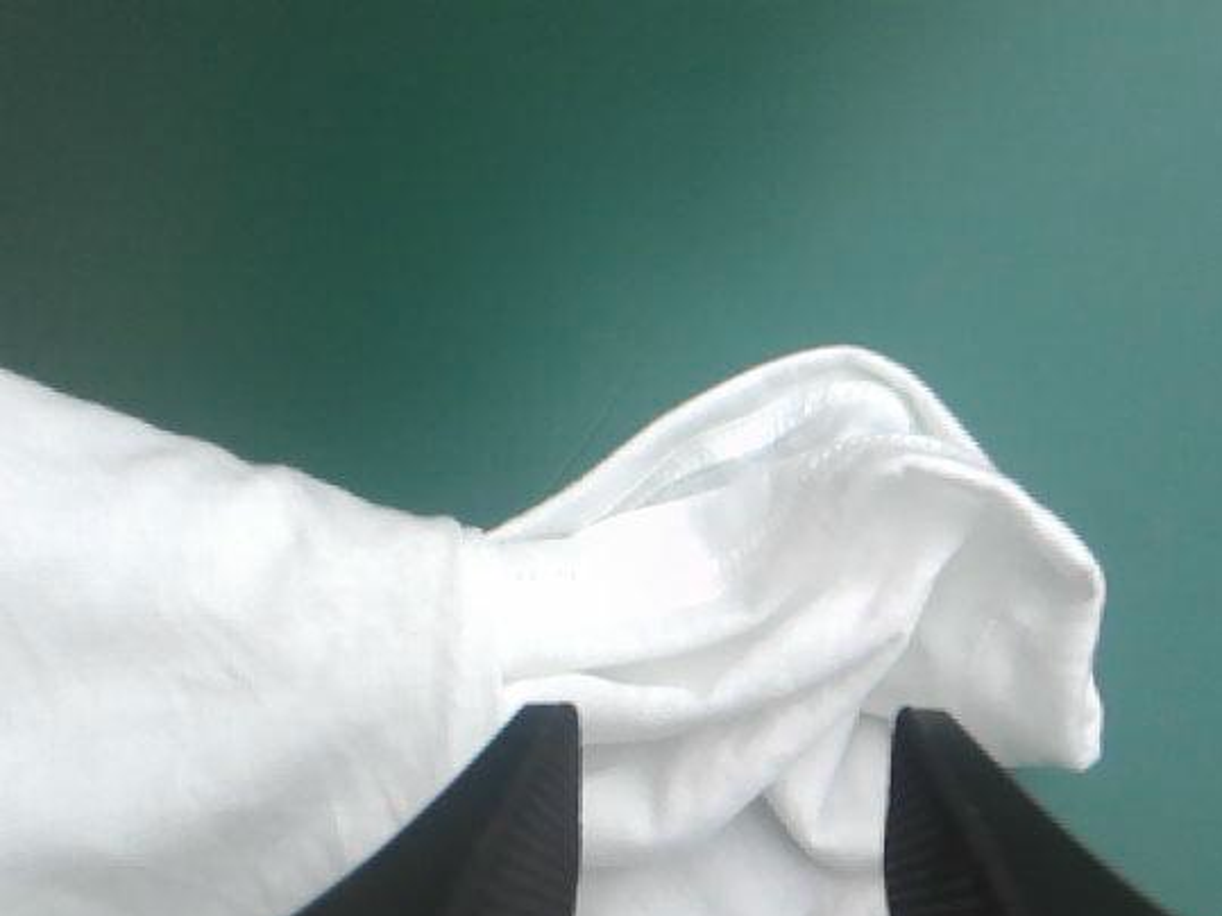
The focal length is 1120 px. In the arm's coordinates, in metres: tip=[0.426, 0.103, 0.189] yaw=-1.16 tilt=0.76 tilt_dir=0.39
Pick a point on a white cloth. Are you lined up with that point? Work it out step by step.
White cloth: at (255, 663)
Spot straight below the gripper: (708, 862)
Gap right in the image ≈ -0.087 m
Gap up in the image ≈ 0.033 m
Image right, in the arm's axes = (cos(yaw), sin(yaw)) = (cos(-1.16), sin(-1.16)) = (0.399, -0.917)
Image up, in the arm's axes = (-sin(yaw), cos(yaw)) = (0.917, 0.399)
Move = gap right * image right + gap up * image up = -0.087 * (0.399, -0.917) + 0.033 * (0.917, 0.399) = (-0.004, 0.093) m
Target = tip + move = (0.426, 0.103) + (-0.004, 0.093) = (0.422, 0.196) m
Distance to move = sqrt((-0.004)^2 + 0.093^2) = 0.093 m
Lined up (within 0.02 m)? 0.093 >= 0.02, so no
